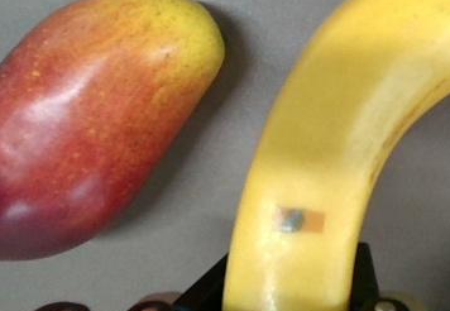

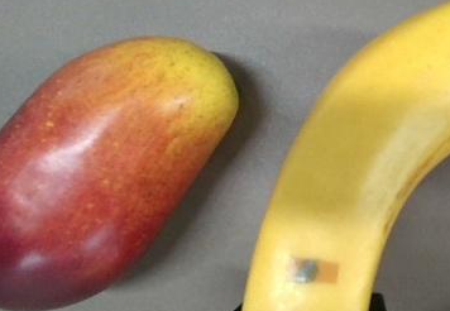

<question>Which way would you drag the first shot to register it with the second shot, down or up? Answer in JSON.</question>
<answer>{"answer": "down"}</answer>
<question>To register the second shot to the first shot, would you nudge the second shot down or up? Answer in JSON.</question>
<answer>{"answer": "up"}</answer>
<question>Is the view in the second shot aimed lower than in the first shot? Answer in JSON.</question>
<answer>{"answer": "no"}</answer>
